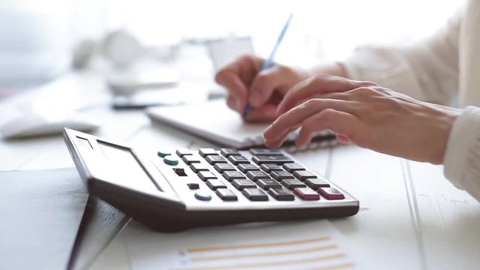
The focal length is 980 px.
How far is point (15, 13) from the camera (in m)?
1.21
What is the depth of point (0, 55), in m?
1.19
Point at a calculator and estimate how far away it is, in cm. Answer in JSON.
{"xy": [203, 184], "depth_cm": 66.1}
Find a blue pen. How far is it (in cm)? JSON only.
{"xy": [270, 58], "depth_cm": 95.1}
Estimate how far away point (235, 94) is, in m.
0.92
